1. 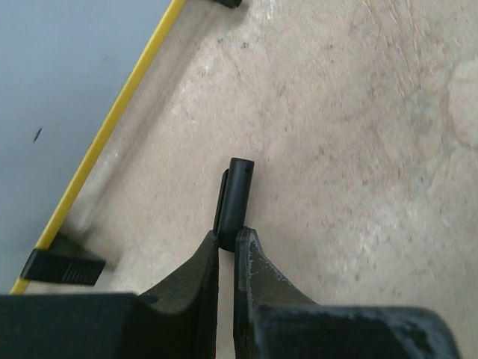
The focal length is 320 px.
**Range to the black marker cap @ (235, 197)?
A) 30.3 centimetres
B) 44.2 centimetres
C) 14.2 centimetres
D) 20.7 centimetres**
C

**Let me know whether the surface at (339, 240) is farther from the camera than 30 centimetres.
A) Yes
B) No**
B

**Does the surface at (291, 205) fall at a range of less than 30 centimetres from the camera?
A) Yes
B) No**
A

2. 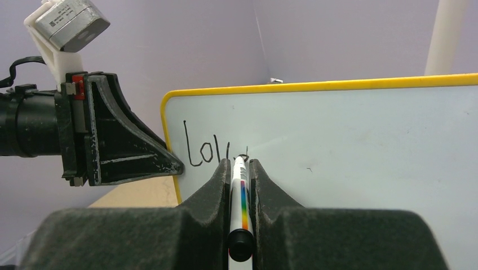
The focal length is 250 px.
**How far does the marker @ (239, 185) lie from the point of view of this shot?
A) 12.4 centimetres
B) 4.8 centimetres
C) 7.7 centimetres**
A

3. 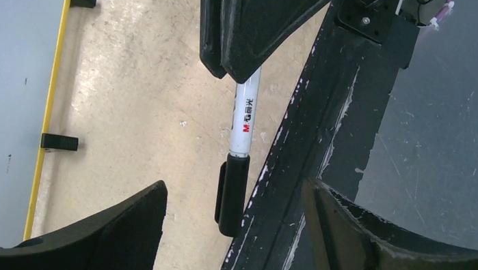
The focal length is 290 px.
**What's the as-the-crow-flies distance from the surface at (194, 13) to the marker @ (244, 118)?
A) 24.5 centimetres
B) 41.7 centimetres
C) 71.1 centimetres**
A

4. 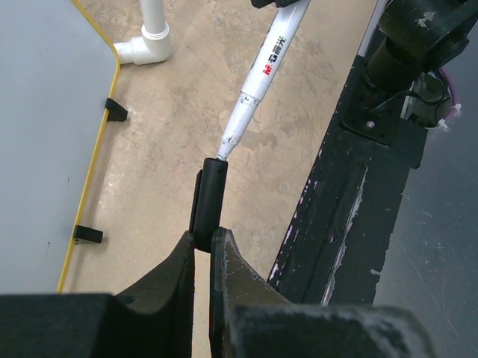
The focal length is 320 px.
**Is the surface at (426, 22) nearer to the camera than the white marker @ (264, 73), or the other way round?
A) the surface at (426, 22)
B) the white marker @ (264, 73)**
B

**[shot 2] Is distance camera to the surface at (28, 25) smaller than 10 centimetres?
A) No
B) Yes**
A

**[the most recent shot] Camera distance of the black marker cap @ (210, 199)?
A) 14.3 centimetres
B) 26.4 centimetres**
A

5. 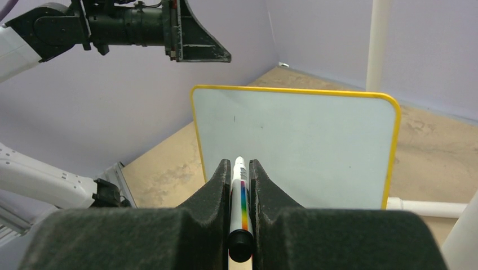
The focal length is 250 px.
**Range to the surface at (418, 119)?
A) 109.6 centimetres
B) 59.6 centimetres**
B

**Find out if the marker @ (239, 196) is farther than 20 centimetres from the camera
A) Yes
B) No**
B

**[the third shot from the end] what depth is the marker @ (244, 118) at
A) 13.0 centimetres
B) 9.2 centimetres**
A

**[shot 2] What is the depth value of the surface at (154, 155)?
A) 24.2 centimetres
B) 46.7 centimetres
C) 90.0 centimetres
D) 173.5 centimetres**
A

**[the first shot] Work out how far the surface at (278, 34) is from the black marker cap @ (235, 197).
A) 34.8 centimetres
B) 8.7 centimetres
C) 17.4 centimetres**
B

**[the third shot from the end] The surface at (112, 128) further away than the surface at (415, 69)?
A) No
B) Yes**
A

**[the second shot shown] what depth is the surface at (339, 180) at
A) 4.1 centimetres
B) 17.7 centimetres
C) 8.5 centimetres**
B

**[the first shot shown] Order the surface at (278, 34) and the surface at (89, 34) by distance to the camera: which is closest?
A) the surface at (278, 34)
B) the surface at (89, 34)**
B

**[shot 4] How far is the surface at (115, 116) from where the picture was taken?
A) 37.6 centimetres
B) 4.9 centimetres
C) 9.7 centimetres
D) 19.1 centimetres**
A

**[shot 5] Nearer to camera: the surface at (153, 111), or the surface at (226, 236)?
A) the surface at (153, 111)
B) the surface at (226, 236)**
B

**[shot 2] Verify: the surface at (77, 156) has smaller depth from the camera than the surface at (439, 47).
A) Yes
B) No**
A

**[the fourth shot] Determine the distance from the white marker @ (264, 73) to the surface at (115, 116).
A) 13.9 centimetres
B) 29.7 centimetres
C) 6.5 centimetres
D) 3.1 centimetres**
B

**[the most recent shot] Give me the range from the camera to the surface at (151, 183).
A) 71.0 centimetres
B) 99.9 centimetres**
A

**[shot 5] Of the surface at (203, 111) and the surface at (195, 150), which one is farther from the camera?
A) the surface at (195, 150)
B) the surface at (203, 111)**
A

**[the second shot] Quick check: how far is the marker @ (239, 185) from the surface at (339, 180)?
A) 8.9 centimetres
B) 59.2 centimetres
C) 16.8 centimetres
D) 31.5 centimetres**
A

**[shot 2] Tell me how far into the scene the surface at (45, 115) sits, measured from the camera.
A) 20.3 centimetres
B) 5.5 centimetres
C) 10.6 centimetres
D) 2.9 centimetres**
A

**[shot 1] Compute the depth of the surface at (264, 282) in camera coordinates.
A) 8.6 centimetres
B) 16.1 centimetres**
A

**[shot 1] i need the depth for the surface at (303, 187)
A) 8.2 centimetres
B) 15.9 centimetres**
B

